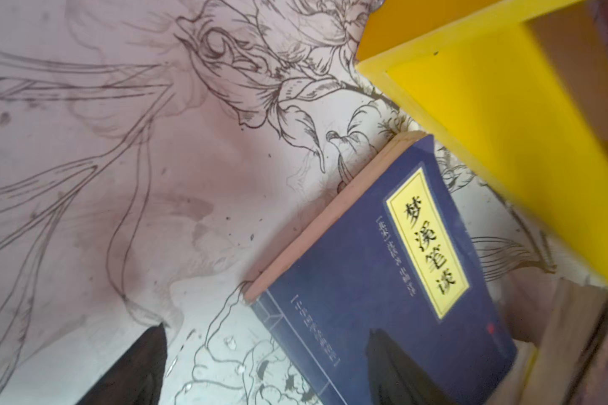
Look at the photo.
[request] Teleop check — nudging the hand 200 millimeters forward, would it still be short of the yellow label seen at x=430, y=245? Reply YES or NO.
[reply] NO
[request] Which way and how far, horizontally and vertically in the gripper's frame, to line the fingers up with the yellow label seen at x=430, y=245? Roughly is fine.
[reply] Right 10 centimeters and down 2 centimeters
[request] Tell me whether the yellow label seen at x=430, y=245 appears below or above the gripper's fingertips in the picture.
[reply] Above
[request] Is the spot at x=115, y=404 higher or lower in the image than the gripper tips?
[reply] Lower
